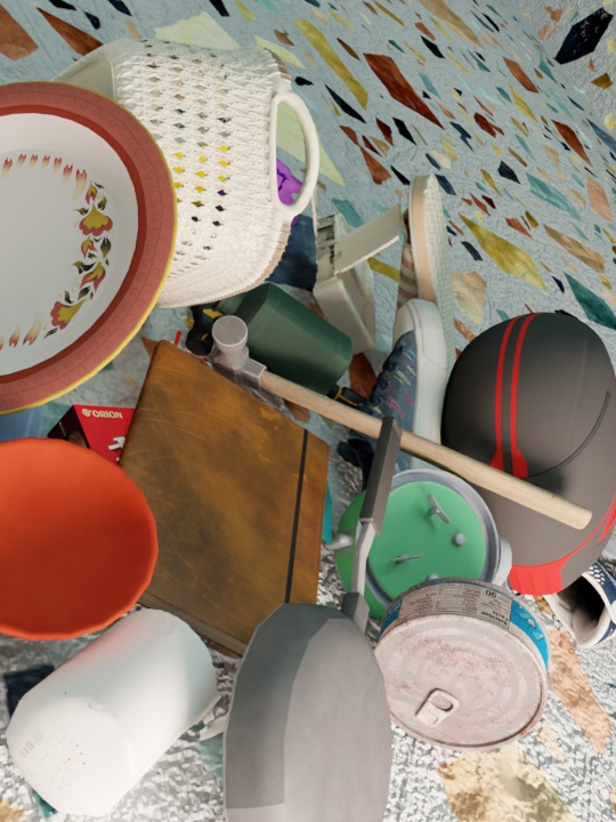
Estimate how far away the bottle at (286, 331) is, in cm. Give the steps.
Opposite edges: (221, 302), (336, 384)
Actual span across the view ≈ 12.1 cm
Span in the image = √((336 - 221)² + (384 - 302)²) = 141 px
Focal length ≈ 1050 px
Depth = focal length · actual span / span in the image = 1050 · 12.1 / 141 = 90.1 cm
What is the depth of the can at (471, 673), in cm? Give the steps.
Opposite edges: (373, 653), (548, 653)
Actual span across the view ≈ 12.8 cm
Span in the image = 548 - 373 = 175 px
Depth = focal length · actual span / span in the image = 1050 · 12.8 / 175 = 76.8 cm
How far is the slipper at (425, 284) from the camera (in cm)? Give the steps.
Opposite edges: (435, 176), (449, 370)
Actual span across the view ≈ 20.0 cm
Span in the image = √((449 - 435)² + (370 - 176)²) = 195 px
Depth = focal length · actual span / span in the image = 1050 · 20.0 / 195 = 107.7 cm
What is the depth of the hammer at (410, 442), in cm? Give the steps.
Opposite edges: (213, 327), (578, 529)
Actual span across the view ≈ 33.8 cm
Span in the image = √((578 - 213)² + (529 - 327)²) = 417 px
Depth = focal length · actual span / span in the image = 1050 · 33.8 / 417 = 85.1 cm
